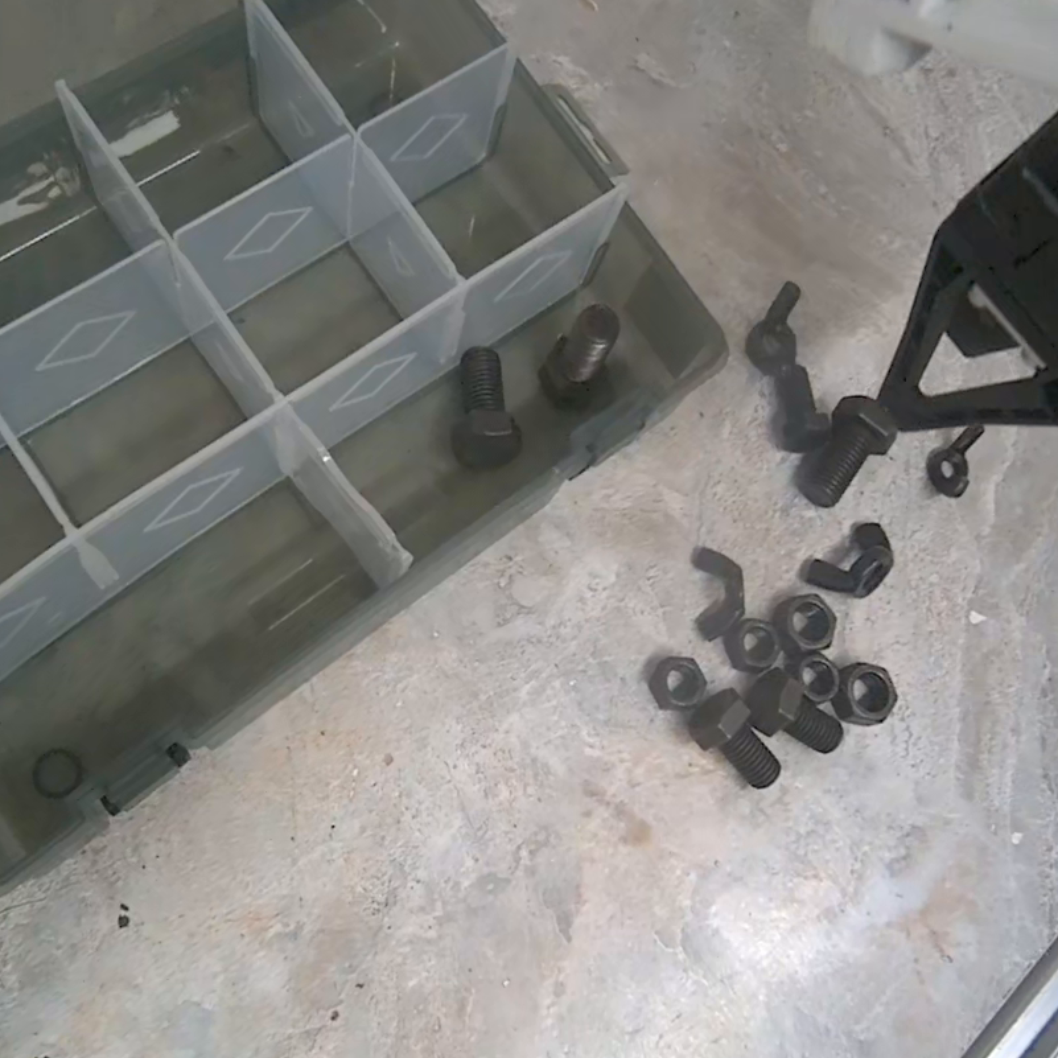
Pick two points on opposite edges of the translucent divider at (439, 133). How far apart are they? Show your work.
Real size ≈ 5.5 cm
Edges: (384, 166), (506, 95)
Apparent size = √((506 − 384)² + (166 − 95)²) = 141 px
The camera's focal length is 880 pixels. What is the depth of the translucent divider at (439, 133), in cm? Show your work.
Distance = focal length × real size / apparent size = 880 × 5.5 / 141 = 34.3 cm
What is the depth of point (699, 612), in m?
0.345
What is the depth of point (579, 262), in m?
0.331
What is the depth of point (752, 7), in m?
0.412
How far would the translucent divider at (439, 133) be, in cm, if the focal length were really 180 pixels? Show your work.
Distance = focal length × real size / apparent size = 180 × 5.5 / 141 = 7.0 cm
